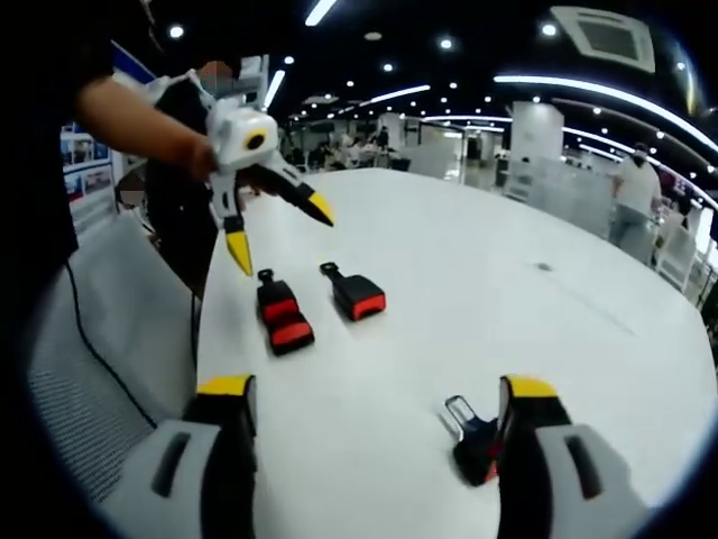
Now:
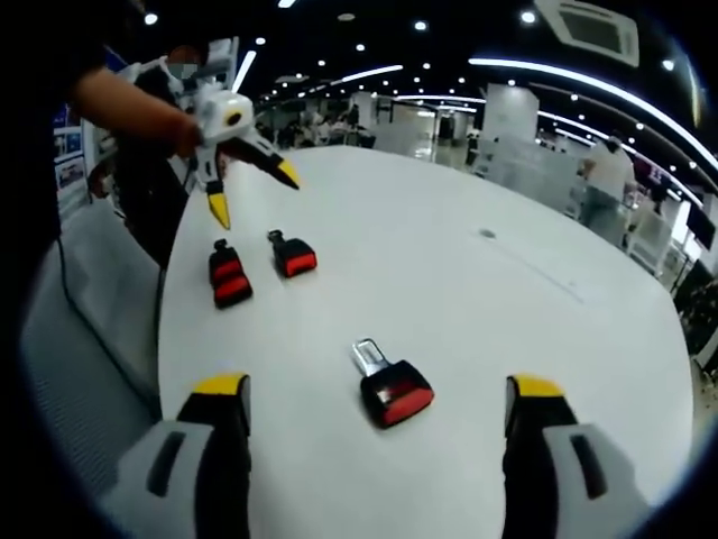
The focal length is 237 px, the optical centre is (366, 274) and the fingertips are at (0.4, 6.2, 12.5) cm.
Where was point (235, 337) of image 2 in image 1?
[297, 389]
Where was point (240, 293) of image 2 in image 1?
[301, 340]
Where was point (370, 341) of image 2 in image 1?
[460, 399]
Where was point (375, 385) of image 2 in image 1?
[471, 447]
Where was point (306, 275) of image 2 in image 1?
[373, 318]
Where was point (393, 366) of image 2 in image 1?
[486, 424]
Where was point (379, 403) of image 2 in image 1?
[476, 463]
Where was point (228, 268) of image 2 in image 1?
[281, 308]
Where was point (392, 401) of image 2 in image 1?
[490, 461]
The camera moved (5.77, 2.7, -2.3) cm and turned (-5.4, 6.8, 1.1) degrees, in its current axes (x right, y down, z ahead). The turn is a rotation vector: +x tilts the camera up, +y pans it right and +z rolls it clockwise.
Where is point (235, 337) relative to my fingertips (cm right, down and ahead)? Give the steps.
In image 1: (297, 389)
Lens distortion: too large to triangulate
Depth by eye ≈ 23.4 cm
Right of the camera ≈ -15.0 cm
Down from the camera ≈ 7.1 cm
From the fingertips = (right, down, depth) - fingertips = (-15.0, 7.1, 23.4) - (0.4, 6.2, 12.5) = (-15.4, 0.9, 10.9) cm
Would the fingertips close on that exact spot? no
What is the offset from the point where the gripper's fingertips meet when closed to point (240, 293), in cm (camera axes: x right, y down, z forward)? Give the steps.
In image 1: (301, 340)
Lens distortion: too large to triangulate
Depth by eye ≈ 26.7 cm
Right of the camera ≈ -15.7 cm
Down from the camera ≈ 2.4 cm
From the fingertips = (right, down, depth) - fingertips = (-15.7, 2.4, 26.7) - (0.4, 6.2, 12.5) = (-16.1, -3.8, 14.2) cm
Would the fingertips close on that exact spot? no
